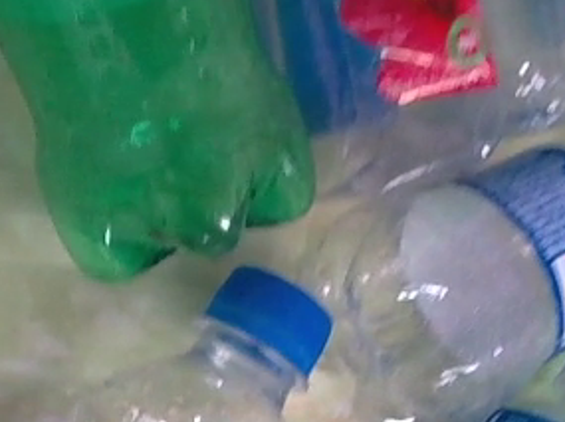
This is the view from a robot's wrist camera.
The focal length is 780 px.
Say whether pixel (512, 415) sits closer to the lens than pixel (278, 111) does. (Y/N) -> N
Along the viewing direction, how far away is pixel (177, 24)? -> Roughly 16.2 centimetres
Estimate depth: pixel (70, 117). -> Roughly 16.4 centimetres
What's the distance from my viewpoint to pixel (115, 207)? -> Roughly 16.5 centimetres
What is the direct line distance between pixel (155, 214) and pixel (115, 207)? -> Roughly 0.9 centimetres
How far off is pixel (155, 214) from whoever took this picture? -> Roughly 16.5 centimetres
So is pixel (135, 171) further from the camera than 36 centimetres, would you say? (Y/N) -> N
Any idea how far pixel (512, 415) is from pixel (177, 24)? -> Roughly 14.0 centimetres
